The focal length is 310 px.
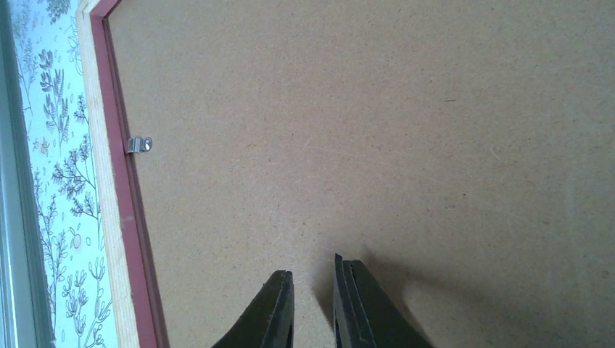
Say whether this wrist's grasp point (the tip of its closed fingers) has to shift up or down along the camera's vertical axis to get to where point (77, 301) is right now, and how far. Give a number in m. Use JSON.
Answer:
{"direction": "down", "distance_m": 0.044}

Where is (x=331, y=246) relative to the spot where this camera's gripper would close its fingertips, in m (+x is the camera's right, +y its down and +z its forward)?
(0.006, -0.010, 0.011)

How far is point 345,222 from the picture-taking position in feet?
0.343

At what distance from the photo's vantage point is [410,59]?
10.0 centimetres

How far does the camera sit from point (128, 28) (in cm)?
18.5

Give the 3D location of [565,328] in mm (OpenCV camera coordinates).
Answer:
(61, 36, 73)

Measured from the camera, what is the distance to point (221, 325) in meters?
0.123

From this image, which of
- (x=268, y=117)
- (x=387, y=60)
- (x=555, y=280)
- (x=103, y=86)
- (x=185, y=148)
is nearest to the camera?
(x=555, y=280)

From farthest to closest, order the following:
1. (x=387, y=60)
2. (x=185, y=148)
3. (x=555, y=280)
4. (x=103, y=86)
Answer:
(x=103, y=86)
(x=185, y=148)
(x=387, y=60)
(x=555, y=280)

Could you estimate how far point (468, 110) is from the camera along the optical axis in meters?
0.090

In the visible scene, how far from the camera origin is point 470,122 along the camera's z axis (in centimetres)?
8.9

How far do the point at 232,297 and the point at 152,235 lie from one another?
0.057 m

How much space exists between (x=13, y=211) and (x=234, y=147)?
0.798 feet

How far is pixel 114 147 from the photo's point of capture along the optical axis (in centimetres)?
16.3

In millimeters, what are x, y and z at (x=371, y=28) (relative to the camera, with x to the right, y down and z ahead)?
(22, -52, 109)

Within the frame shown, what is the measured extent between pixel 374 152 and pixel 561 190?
50 millimetres

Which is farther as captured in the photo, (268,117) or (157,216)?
(157,216)

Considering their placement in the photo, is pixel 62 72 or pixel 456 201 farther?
pixel 62 72

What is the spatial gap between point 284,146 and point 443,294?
0.073 m

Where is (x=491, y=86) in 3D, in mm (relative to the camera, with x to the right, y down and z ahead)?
(52, -26, 88)

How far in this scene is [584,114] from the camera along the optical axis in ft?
0.246

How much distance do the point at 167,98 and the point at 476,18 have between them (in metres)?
0.140

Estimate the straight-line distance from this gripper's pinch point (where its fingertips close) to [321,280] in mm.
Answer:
11

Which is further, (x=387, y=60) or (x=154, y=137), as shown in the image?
(x=154, y=137)

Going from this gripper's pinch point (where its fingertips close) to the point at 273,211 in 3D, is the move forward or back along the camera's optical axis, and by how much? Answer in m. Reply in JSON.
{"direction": "forward", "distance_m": 0.024}

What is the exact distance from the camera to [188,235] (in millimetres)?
140
